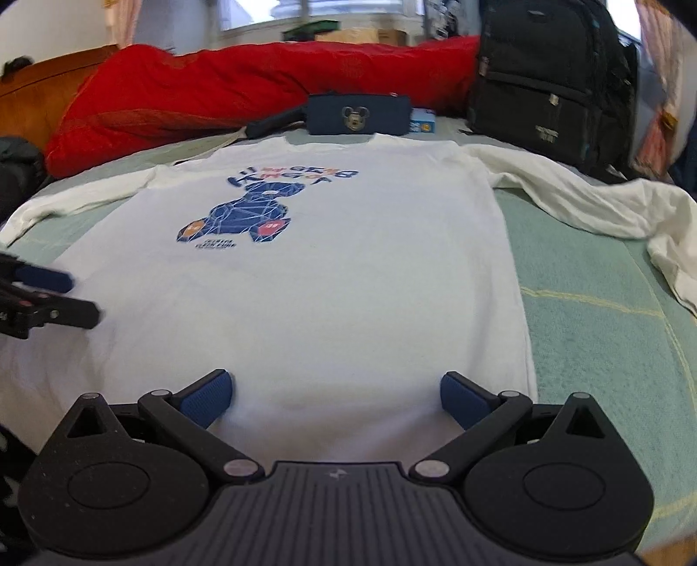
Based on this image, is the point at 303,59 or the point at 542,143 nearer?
the point at 542,143

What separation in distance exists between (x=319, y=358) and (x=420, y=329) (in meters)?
0.053

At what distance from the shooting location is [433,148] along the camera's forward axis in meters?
0.374

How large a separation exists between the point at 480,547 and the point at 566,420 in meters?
0.048

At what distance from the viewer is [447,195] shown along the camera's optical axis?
265 millimetres

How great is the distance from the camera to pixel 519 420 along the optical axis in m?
0.072

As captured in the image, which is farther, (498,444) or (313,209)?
(313,209)

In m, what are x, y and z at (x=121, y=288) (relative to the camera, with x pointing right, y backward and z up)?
(-0.158, -0.200, 0.007)

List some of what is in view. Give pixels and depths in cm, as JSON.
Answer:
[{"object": "puffy red quilt", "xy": [244, 96], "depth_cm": 63.7}, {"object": "black backpack", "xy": [553, 83], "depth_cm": 39.2}, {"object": "navy pouch", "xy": [358, 114], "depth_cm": 52.1}]

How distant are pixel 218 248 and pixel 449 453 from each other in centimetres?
21.3

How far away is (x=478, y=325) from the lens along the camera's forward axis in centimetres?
16.1

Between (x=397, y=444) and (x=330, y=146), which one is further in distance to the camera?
(x=330, y=146)

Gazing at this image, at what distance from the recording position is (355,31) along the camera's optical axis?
1.365 metres

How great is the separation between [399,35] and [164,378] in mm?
2078

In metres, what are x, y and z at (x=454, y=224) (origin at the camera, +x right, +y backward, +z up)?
(0.088, -0.229, 0.056)

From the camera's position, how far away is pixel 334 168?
33.9 centimetres

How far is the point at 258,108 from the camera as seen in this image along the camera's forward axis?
2.126ft

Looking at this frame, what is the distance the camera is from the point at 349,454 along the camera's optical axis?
0.118 meters
